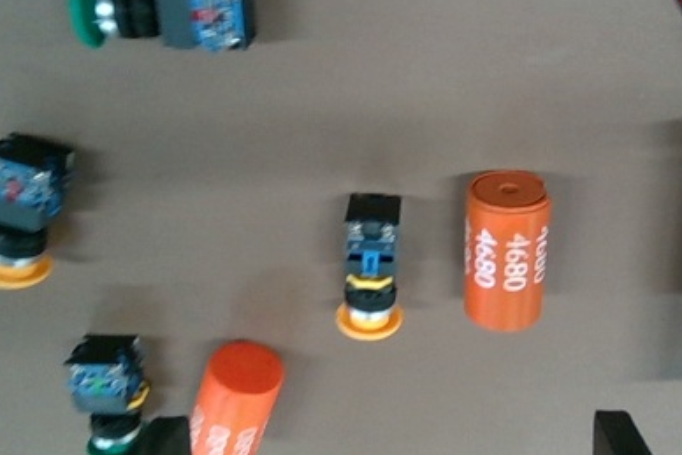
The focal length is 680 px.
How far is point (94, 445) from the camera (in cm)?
43.2
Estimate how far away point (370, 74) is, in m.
0.356
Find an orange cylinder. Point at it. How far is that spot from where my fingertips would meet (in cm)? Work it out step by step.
Where the fingertips would meet: at (397, 428), depth ≈ 16.4 cm
Orange cylinder: at (507, 202), depth ≈ 35.2 cm
Forward = object depth - fingertip depth = 35.2 - 16.4 = 18.8 cm
Right of the fingertips ≈ 4.5 cm
Down from the fingertips ≈ -4.6 cm
Total distance = √(forward² + right² + down²) = √(18.8² + 4.5² + (-4.6)²) = 19.9 cm
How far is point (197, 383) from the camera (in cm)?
44.8
